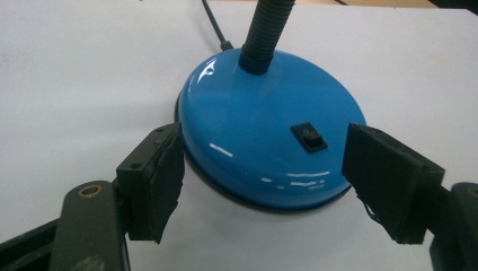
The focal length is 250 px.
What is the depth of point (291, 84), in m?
0.18
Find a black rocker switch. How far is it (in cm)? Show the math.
Location: (309, 136)
Edges: (299, 124), (318, 149)
Span in pixels = sqrt((318 - 299)**2 + (149 - 124)**2) = 31 px
Physical span ~ 2.0 cm
Distance = focal length * physical span / span in pixels = 250 * 2.0 / 31 = 16.1 cm
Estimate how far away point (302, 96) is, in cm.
17.7
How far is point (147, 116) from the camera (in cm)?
17.1
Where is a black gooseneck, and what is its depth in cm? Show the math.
Location: (265, 34)
Edges: (250, 28), (278, 39)
Span in pixels = sqrt((278 - 250)**2 + (39 - 28)**2) = 30 px
Physical span ~ 2.0 cm
Distance = focal length * physical span / span in pixels = 250 * 2.0 / 30 = 16.7 cm
